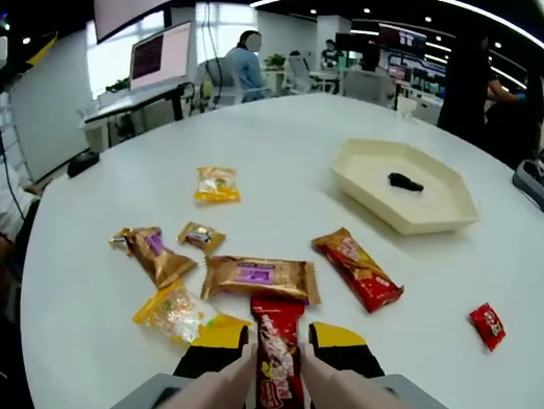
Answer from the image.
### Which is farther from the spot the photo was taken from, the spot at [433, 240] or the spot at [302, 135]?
The spot at [302, 135] is farther.

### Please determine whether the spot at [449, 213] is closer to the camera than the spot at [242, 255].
no

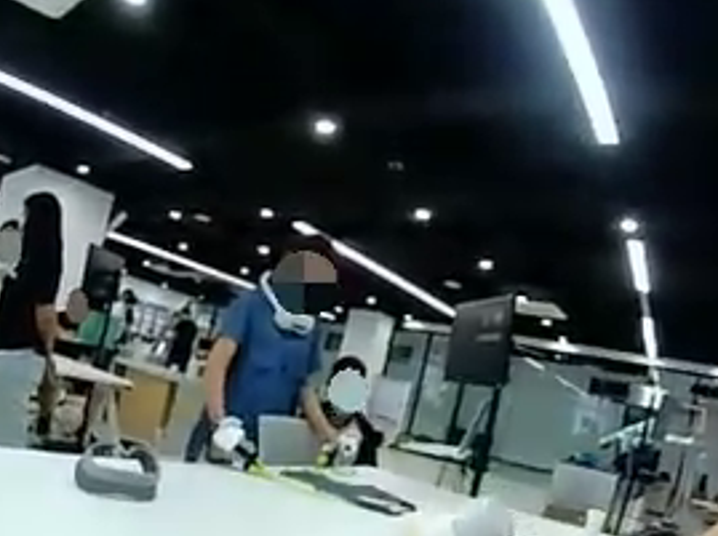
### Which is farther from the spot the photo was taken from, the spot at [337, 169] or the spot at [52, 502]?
The spot at [337, 169] is farther.

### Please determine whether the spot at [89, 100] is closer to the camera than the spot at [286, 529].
no

